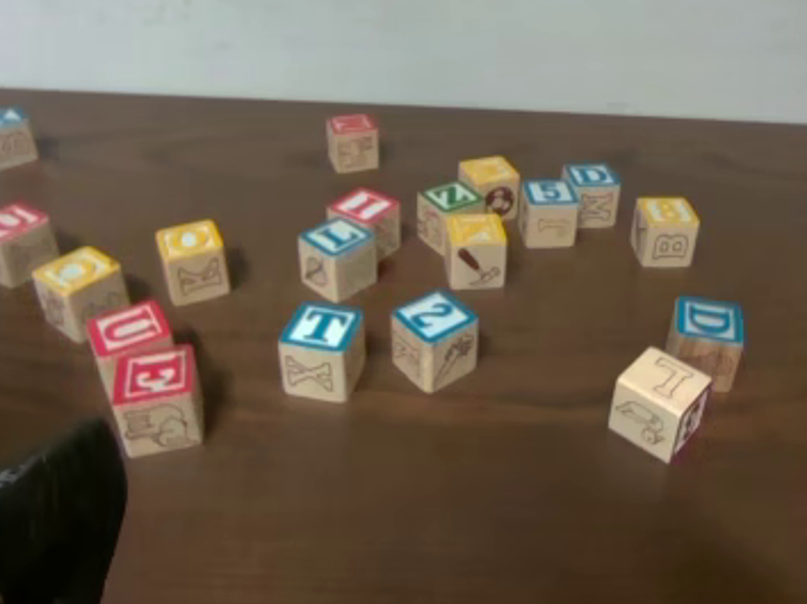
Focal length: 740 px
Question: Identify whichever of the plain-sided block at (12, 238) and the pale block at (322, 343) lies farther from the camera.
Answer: The plain-sided block lies farther out.

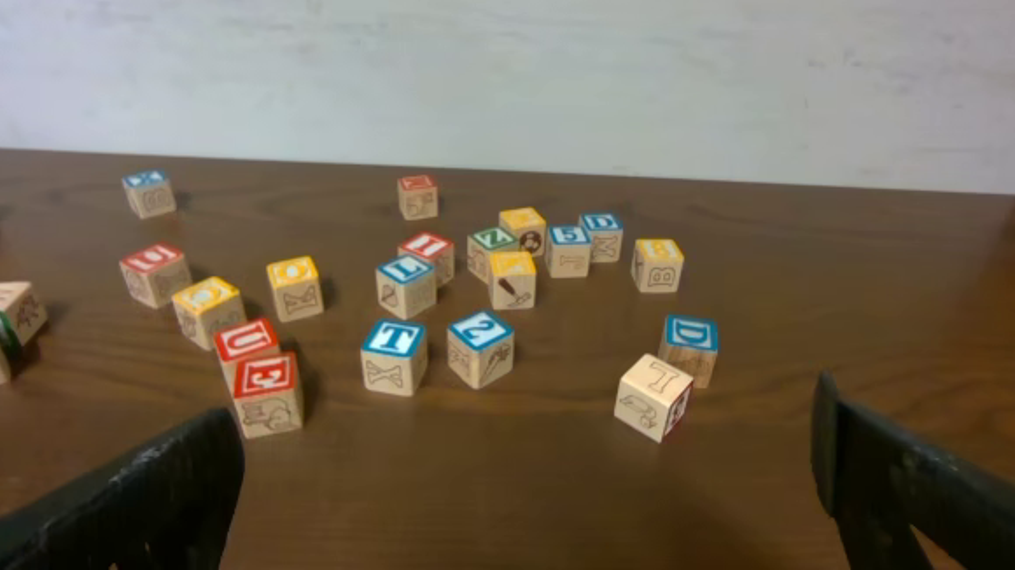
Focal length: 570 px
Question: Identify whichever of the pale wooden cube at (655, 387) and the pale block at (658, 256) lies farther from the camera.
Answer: The pale block lies farther out.

